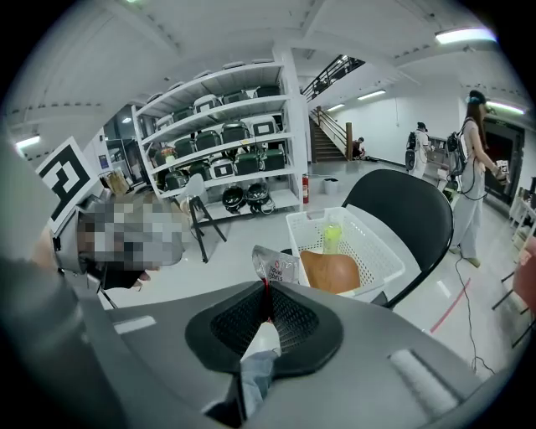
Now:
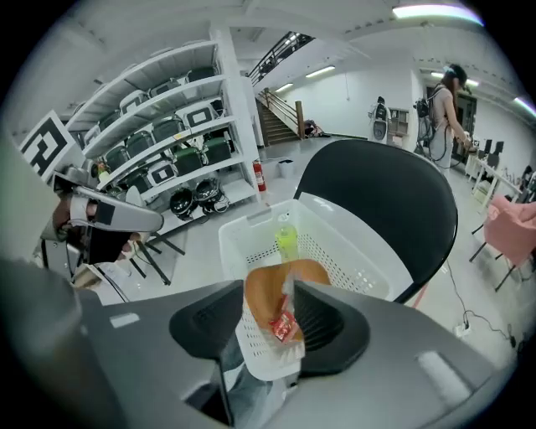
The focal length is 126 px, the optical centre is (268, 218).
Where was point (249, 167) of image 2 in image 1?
[298, 180]
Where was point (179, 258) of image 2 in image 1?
[220, 243]
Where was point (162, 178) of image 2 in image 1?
[222, 173]
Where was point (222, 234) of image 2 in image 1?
[288, 220]
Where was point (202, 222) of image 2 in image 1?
[247, 218]
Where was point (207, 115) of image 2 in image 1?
[270, 128]
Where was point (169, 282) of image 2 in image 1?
[207, 261]
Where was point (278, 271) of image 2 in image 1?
[320, 259]
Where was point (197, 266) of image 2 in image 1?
[235, 254]
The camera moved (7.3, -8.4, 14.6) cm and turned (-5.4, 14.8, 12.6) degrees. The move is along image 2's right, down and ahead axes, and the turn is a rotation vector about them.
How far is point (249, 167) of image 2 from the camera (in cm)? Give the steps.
In image 1: (298, 180)
Lens distortion: small
Corrected for the turn = (298, 180) rotated by (5.4, -14.8, -12.6) degrees = (255, 165)
Parallax in x = 255 - 249 = 6 px, too small to triangulate
Depth: about 134.0 cm
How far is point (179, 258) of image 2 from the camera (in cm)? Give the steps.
In image 1: (220, 243)
Lens distortion: too large to triangulate
Depth: about 110.6 cm
